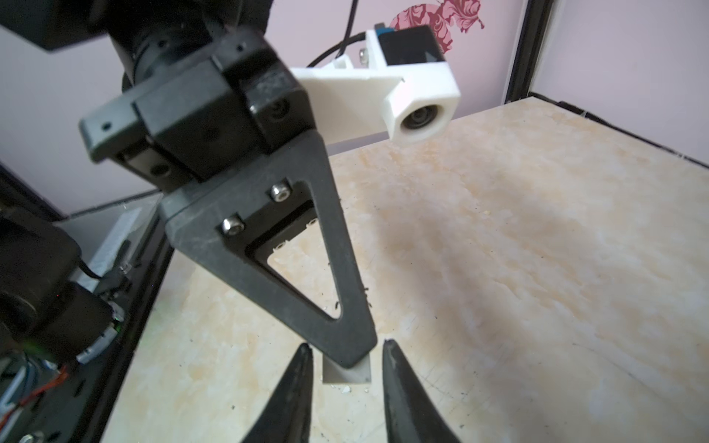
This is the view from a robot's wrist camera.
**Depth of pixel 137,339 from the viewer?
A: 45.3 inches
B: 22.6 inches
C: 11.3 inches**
C: 11.3 inches

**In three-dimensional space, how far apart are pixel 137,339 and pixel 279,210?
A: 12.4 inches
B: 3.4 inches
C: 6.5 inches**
A: 12.4 inches

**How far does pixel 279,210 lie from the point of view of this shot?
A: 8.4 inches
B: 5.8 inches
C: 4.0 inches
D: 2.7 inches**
C: 4.0 inches

